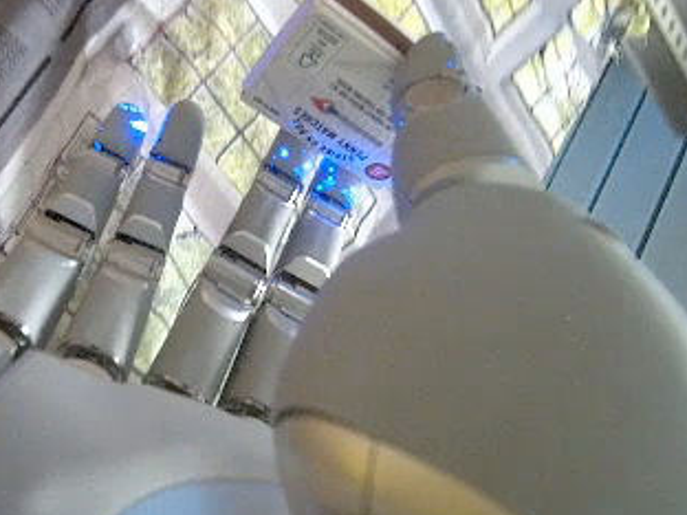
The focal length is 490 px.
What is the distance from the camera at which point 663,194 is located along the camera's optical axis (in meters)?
1.683

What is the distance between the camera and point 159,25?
49.7cm

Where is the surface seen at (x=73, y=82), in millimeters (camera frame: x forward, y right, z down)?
(452, -273, -168)

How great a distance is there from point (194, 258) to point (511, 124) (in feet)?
1.945

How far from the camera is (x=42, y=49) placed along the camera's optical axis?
1.456ft

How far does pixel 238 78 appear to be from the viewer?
553 millimetres

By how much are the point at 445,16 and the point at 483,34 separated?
3.28 inches

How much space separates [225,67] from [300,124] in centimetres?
44.5

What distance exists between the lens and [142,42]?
0.485 m

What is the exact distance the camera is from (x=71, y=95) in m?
0.451

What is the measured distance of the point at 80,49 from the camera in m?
0.455

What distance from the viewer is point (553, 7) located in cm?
97.2

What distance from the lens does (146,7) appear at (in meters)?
0.491

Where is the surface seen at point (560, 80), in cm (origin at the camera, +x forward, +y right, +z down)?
(98.2, 35.1, -28.0)

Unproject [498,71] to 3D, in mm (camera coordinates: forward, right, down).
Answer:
(870, 227, -269)

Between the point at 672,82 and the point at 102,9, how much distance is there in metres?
1.122
